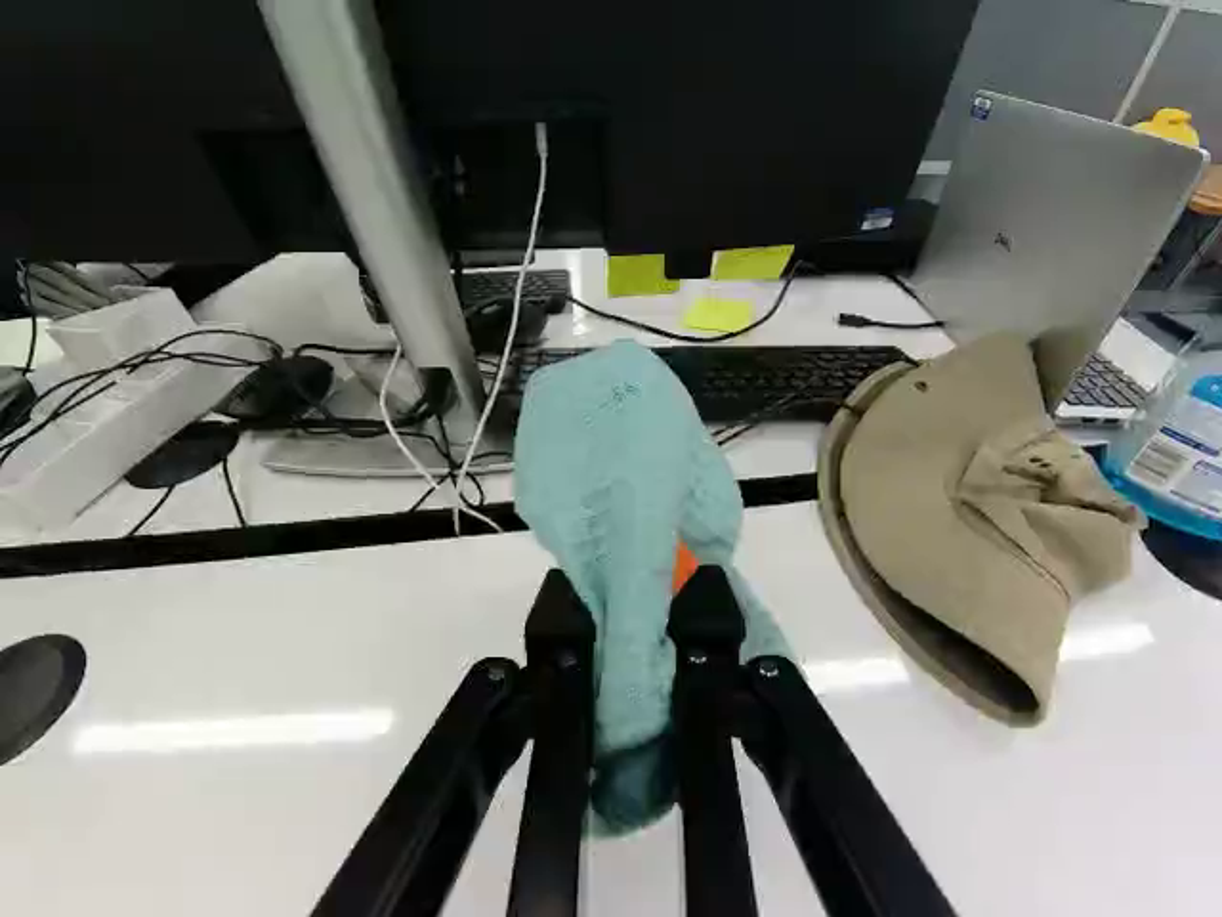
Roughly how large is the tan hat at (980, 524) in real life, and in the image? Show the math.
Real size ≈ 24.7 cm
Opposite edges: (879, 373), (1059, 641)
Size in pixels = √((1059 - 879)² + (641 - 373)²) = 323 px
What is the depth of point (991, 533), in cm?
30.6
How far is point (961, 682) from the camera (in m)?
0.265
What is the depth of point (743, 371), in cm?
44.6
